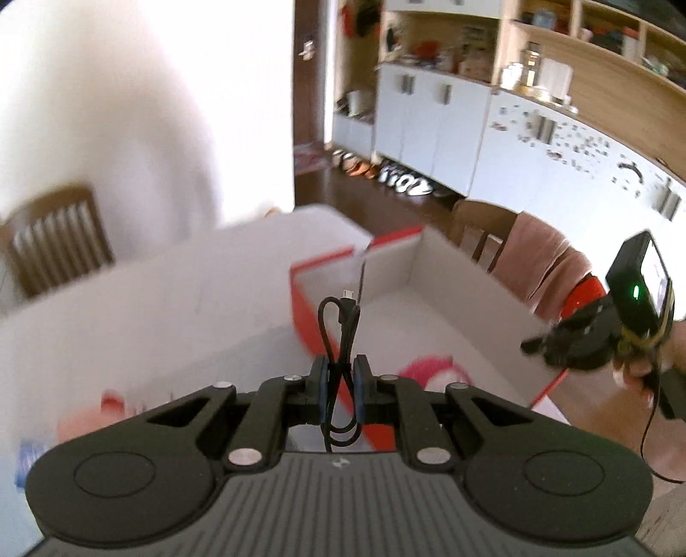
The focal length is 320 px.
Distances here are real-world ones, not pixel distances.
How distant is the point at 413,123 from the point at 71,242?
2290 millimetres

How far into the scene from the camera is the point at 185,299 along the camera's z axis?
0.472m

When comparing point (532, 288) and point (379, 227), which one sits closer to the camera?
point (532, 288)

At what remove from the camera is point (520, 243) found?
648mm

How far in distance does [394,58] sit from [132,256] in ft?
7.900

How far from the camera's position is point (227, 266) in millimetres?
536

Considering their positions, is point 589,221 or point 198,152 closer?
point 198,152

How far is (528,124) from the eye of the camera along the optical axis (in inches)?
57.22

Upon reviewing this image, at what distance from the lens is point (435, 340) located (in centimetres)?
43.3

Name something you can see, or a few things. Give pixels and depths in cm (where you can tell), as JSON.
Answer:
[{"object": "counter", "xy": [150, 309], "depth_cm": 45.0}, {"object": "open red cardboard box", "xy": [300, 296], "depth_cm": 36.8}, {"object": "coiled black USB cable", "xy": [339, 339]}]

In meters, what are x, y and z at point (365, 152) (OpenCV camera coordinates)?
(0.224, -1.216, 2.783)

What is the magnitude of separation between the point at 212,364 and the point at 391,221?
1892 millimetres

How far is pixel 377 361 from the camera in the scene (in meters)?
0.405

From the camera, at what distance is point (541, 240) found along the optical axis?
608 millimetres

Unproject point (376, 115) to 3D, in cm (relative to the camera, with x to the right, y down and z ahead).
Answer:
(30.4, -142.8, 243.9)

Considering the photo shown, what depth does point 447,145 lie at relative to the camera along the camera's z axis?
79.12 inches

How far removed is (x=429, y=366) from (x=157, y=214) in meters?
1.225

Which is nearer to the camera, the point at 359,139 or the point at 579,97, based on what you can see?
the point at 579,97
